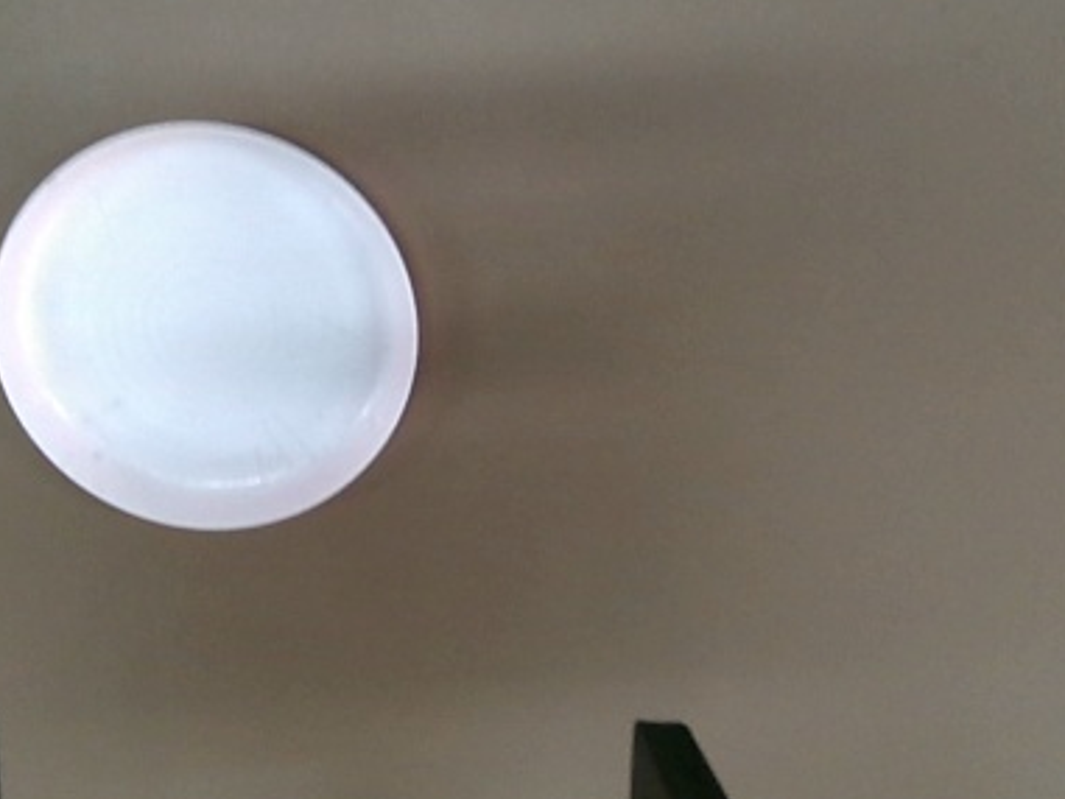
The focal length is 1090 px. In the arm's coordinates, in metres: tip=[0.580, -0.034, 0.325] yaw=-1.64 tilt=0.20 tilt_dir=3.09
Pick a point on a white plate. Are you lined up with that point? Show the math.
White plate: at (205, 322)
Where the gripper would land: (358, 259)
Gap right in the picture: about -0.069 m
Gap up in the picture: about -0.029 m
Picture right, in the arm's axes = (cos(yaw), sin(yaw)) = (cos(-1.64), sin(-1.64)) = (-0.069, -0.998)
Picture up, in the arm's axes = (-sin(yaw), cos(yaw)) = (0.998, -0.069)
Move = gap right * picture right + gap up * picture up = -0.069 * (-0.069, -0.998) + (-0.029) * (0.998, -0.069) = (-0.024, 0.071) m
New position = tip + move = (0.580, -0.034) + (-0.024, 0.071) = (0.556, 0.037) m
Length of the move = sqrt((-0.024)^2 + 0.071^2) = 0.075 m
Lined up (within 0.02 m)? 0.075 >= 0.02, so no
